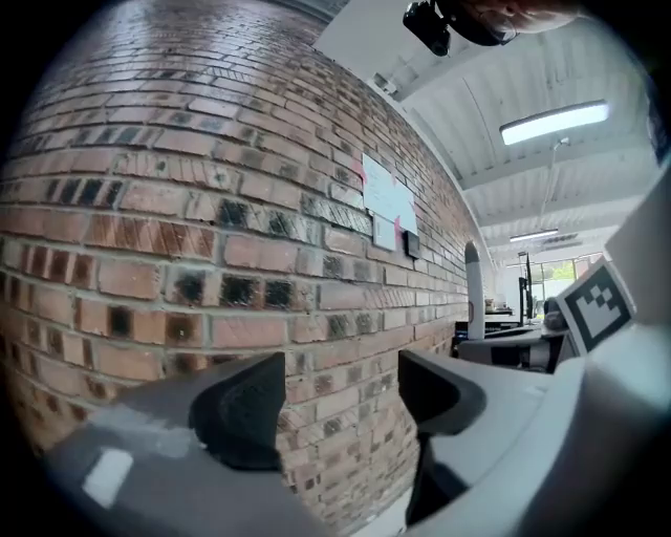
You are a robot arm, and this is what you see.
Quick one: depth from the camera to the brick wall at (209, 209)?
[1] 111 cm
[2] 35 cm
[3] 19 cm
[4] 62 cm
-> 3
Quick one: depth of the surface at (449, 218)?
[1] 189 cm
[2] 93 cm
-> 2
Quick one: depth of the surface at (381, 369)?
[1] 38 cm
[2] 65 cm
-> 1
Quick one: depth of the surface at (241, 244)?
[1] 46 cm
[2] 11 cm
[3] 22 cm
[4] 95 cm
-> 3
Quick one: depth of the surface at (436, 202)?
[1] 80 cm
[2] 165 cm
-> 1
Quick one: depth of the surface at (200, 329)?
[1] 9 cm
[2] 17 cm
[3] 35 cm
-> 2
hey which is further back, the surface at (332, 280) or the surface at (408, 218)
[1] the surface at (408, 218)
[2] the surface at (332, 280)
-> 1
